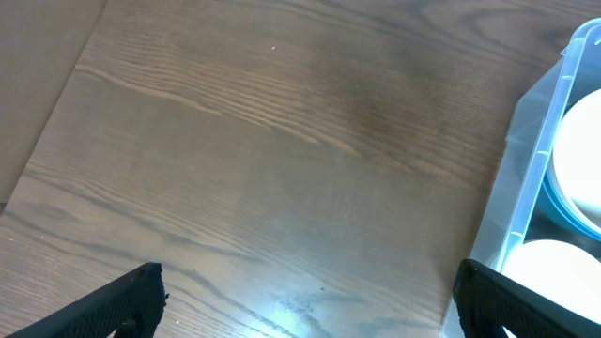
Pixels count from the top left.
lateral correction for the container at pixel (531, 169): right
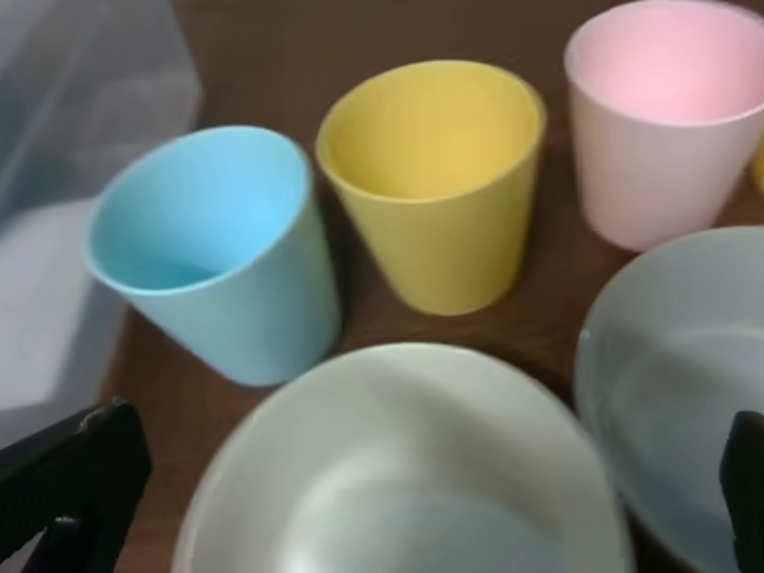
lateral correction for the blue cup at pixel (218, 248): left
